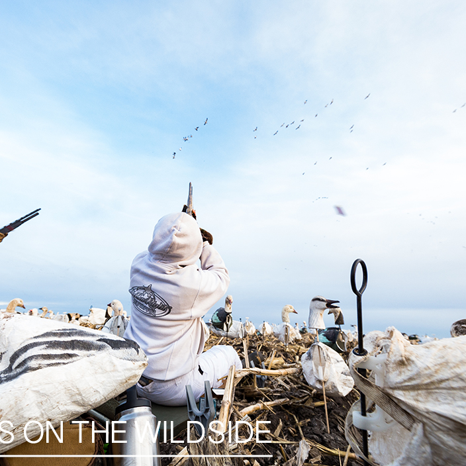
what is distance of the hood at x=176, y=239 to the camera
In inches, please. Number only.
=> 62.2
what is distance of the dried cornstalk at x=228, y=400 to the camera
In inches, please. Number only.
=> 51.1
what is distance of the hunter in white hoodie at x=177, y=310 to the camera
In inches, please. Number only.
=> 65.7
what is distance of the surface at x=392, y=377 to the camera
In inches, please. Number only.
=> 31.3
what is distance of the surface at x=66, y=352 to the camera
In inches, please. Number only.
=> 38.4
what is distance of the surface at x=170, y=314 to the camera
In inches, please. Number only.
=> 65.9
